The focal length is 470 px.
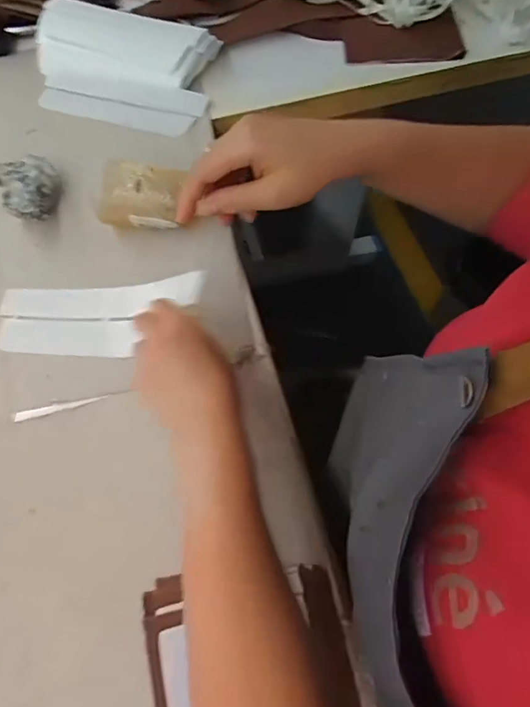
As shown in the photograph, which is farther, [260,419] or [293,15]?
[293,15]

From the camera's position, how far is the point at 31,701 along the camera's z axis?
34.3cm

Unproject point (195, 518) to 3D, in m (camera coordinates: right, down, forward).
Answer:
(-0.047, 0.108, 0.315)

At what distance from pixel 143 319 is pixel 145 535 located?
0.692 feet

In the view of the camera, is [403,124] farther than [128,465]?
No

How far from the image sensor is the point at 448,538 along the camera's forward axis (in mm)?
221

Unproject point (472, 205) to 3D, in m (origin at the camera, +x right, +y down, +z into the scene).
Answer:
(0.158, -0.114, 0.366)

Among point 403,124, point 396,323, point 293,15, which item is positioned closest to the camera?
point 403,124

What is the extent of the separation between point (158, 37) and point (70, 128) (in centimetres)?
16.6

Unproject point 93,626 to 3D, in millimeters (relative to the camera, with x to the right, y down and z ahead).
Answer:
(-140, 218, 385)

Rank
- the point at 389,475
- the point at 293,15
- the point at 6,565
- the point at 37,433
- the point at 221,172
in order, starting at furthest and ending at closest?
the point at 293,15, the point at 37,433, the point at 6,565, the point at 221,172, the point at 389,475

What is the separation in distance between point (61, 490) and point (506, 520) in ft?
1.219

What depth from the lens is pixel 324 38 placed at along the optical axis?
627 mm

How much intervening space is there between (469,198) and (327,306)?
3.164 ft

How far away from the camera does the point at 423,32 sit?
0.623m

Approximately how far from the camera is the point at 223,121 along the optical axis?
57.1cm

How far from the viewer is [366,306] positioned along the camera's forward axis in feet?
4.306

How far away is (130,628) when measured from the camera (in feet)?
1.283

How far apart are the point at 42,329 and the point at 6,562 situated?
206 mm

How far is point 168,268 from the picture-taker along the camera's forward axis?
1.529ft

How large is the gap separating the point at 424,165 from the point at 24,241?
1.358 feet

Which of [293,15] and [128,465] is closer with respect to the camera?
[128,465]

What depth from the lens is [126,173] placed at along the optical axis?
44.7 cm
